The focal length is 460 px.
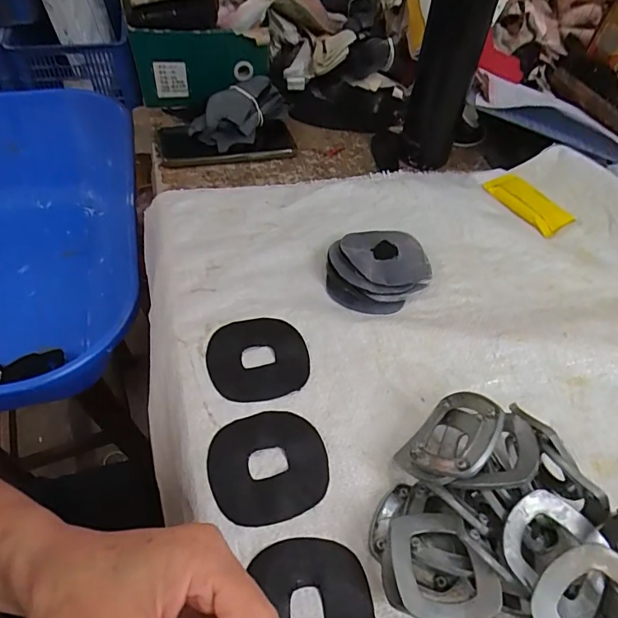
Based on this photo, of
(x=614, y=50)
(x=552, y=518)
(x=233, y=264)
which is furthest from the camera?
(x=614, y=50)

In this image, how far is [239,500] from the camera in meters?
0.301

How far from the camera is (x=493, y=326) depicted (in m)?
0.413

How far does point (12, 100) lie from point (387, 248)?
713 mm

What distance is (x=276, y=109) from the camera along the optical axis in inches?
24.36

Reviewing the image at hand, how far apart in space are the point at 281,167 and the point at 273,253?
0.522 feet

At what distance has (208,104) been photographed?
1.901 feet

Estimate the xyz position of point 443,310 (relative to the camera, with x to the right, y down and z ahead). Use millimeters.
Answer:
(125, 1, 428)

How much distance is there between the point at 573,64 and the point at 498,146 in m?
0.219

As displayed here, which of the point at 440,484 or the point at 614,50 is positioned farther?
the point at 614,50

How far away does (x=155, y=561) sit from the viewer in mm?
187

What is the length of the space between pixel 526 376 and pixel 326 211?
0.867 ft

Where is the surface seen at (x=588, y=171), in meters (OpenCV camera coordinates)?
(0.329, -0.161, 0.546)

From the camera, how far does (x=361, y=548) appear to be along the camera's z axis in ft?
0.960

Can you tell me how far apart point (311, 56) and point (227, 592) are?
2.426 feet

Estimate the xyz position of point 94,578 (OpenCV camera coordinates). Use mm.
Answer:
(-86, 108, 181)

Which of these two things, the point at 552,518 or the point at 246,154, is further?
the point at 246,154

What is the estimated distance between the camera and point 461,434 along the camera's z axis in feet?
1.042

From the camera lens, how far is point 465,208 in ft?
1.695

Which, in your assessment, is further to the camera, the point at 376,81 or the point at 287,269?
the point at 376,81

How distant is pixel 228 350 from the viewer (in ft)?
1.235

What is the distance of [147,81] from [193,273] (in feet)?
1.177

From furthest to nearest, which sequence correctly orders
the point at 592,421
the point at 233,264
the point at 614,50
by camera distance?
the point at 614,50, the point at 233,264, the point at 592,421
